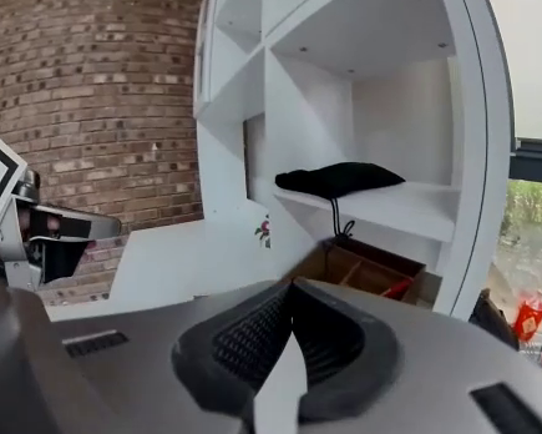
foreground pick, the surface at (x=411, y=282) vs the surface at (x=239, y=238): The surface at (x=411, y=282)
the surface at (x=197, y=76) to the surface at (x=284, y=170) dist: 76.2 centimetres
the surface at (x=238, y=89)-the surface at (x=197, y=76) closer to camera: The surface at (x=238, y=89)
the surface at (x=313, y=95) camera depth: 29.5 centimetres
